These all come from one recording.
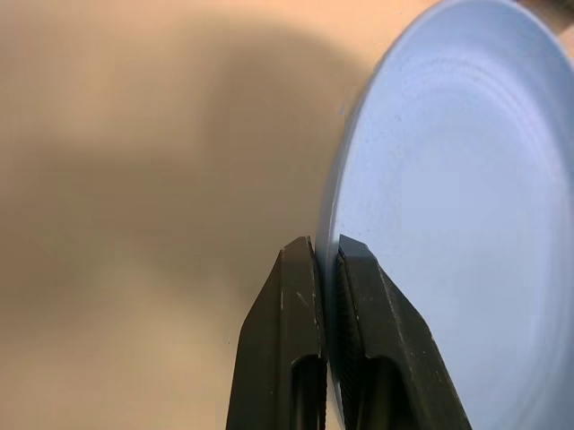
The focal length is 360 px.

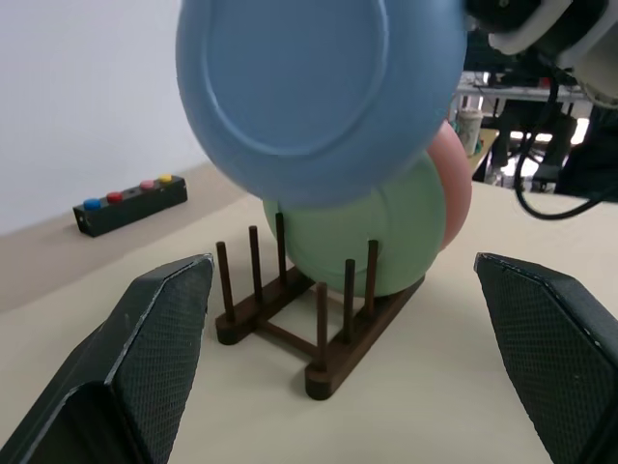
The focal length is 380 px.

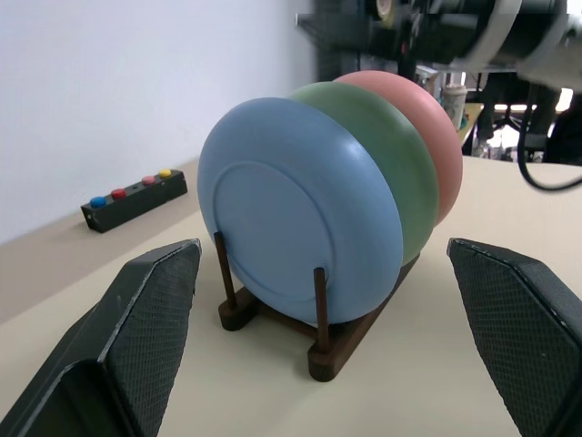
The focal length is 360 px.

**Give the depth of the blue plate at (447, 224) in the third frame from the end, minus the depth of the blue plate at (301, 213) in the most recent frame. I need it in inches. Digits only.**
-3.8

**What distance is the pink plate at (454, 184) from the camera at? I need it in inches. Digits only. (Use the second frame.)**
12.6

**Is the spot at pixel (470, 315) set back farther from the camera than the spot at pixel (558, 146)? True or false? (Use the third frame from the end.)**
false

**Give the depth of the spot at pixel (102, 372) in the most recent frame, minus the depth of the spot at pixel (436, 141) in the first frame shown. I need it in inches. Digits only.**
-3.3

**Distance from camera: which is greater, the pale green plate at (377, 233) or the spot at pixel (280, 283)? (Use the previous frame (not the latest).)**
spot at pixel (280, 283)

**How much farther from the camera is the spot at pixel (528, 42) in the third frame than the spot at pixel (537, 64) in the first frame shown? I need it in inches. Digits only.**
2.6

